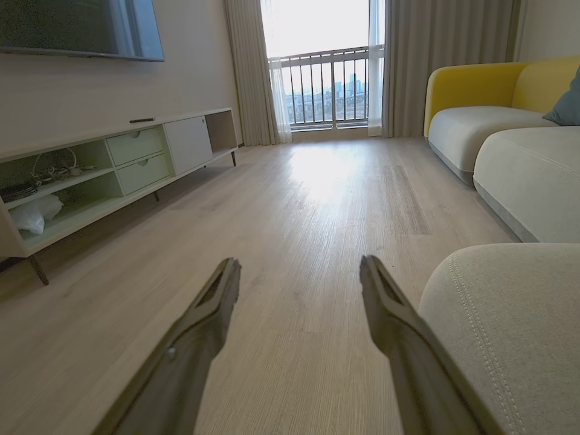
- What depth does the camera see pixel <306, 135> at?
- 3.63 meters.
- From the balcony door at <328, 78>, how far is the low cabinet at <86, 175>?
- 2.90 meters.
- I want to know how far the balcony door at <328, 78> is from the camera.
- 3.46 meters.
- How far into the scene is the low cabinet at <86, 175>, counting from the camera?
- 1.30 meters.
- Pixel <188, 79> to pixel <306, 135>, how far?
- 1.51 meters.
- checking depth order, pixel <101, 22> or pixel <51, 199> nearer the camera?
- Pixel <51, 199>.
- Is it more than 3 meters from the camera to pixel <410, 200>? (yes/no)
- No.
